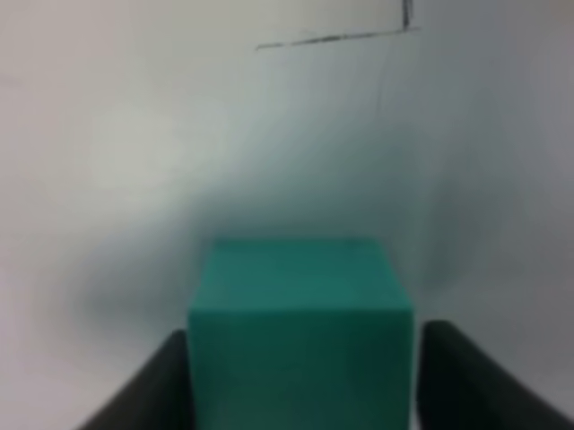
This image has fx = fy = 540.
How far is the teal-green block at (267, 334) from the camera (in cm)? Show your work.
Physical size ≈ 4.1 cm
Opposite edges: (187, 334), (413, 334)
Size in pixels = 413 − 187 = 226 px
Depth = focal length × physical size / size in pixels = 540 × 4.1 / 226 = 9.8 cm
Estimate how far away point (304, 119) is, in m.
0.117
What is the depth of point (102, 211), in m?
0.121
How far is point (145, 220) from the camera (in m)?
0.122
